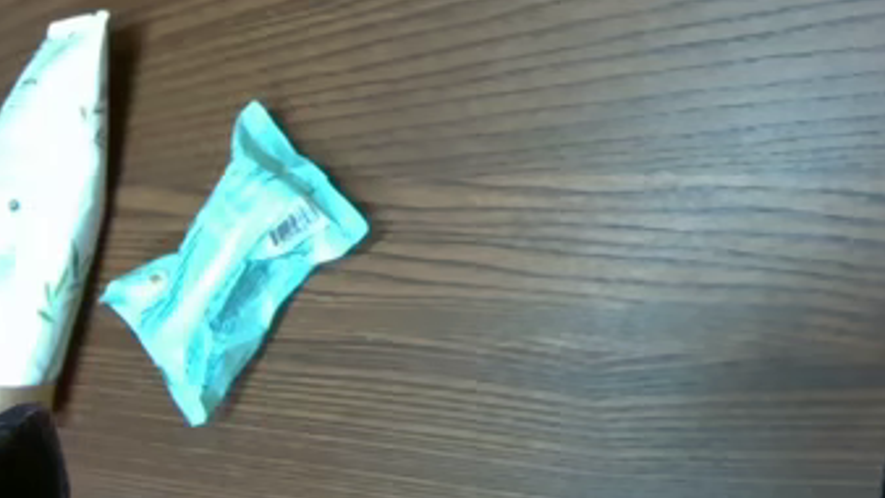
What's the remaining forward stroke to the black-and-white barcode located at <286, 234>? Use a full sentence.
The fingertips would draw even with the black-and-white barcode located at <286, 234> after a forward move of 25.1 cm.
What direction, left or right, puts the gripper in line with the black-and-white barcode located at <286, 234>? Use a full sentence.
To line up with the black-and-white barcode located at <286, 234>, the gripper must shift left.
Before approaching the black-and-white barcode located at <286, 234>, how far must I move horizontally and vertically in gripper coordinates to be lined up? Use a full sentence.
To line the gripper up with the black-and-white barcode located at <286, 234> in its own frame, it should move 8.2 cm left and 12.2 cm down.
